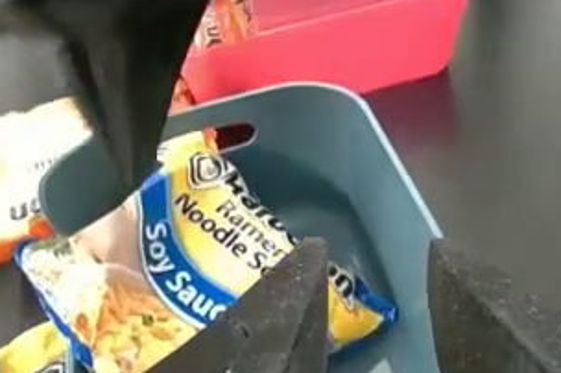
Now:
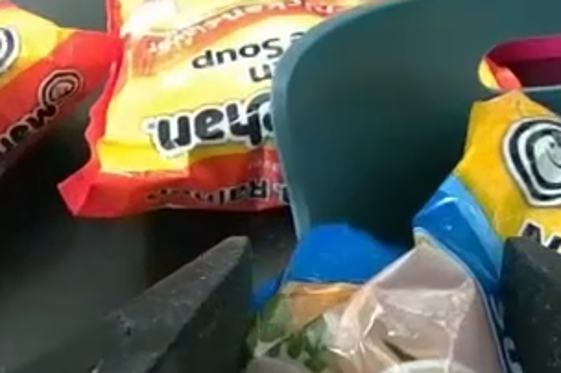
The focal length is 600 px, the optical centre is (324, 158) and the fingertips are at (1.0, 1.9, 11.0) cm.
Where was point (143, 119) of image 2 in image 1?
[1, 207]
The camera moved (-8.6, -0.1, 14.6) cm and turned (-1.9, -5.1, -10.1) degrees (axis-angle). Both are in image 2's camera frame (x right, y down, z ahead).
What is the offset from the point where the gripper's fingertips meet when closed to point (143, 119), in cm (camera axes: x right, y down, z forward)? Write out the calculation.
In image 1: (1, 207)
Lens distortion: small
Corrected for the turn = (1, 207) rotated by (1.9, 5.1, 10.1) degrees = (65, 135)
Disparity in x = 65 − 143 = -78 px
Pixels from centre = 65 − 324 = -259 px
Depth = (focal length × move right − pixels from centre × move ahead) ÷ disparity = (600 × (-8.6) − (-259) × 14.6) ÷ (-78) = (-5160 − (-3781.4)) ÷ (-78) = -1378.6 ÷ (-78) = 17.7 cm
Right of the camera = (x − centre x) × depth ÷ focal length = (143 − 324) × 17.7 ÷ 600 = -5.3 cm
Down from the camera = (y − centre y) × depth ÷ focal length = (119 − 158) × 17.7 ÷ 600 = -1.2 cm
From the fingertips = (right, down, depth) − fingertips = (-5.3, -1.2, 17.7) − (1.0, 1.9, 11.0) = (-6.3, -3.1, 6.7) cm
Would closing now pinch that exact spot? no
